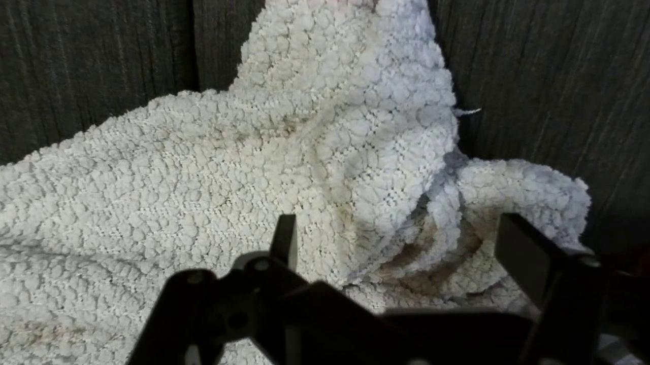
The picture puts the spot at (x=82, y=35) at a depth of 28.8 centimeters.
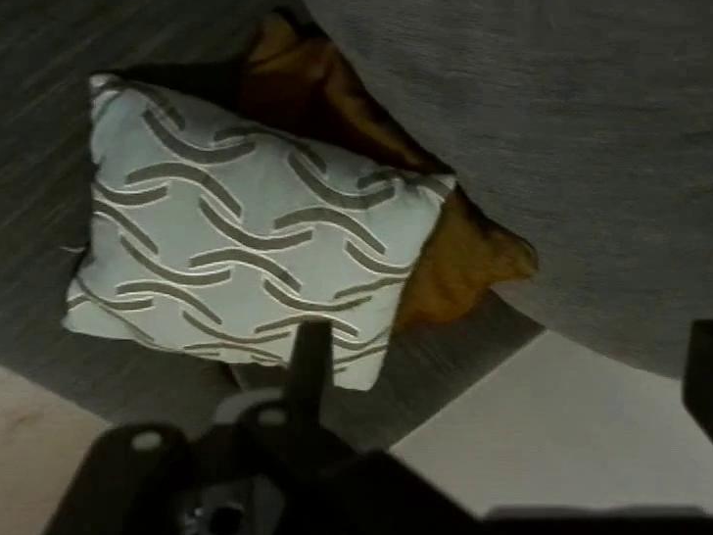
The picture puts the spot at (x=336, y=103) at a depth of 79.6 centimeters.
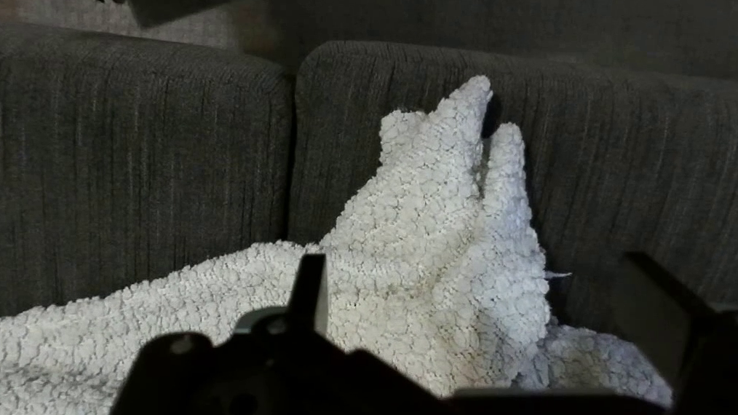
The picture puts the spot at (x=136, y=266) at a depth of 44.2 centimeters.
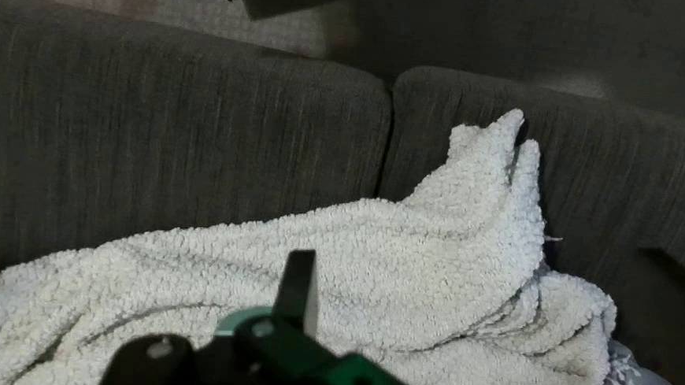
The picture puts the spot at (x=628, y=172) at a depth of 73.8 centimeters.
